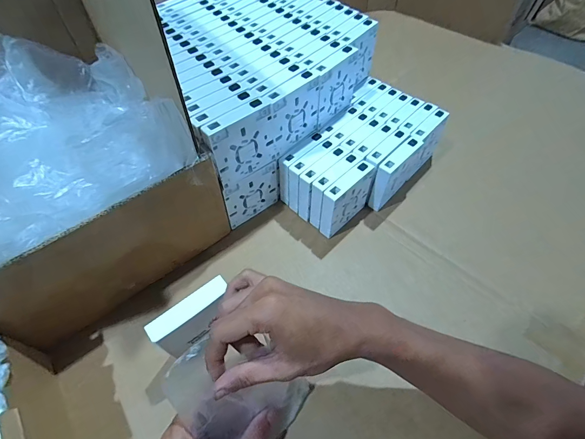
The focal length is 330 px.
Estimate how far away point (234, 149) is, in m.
0.395
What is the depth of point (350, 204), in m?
0.449
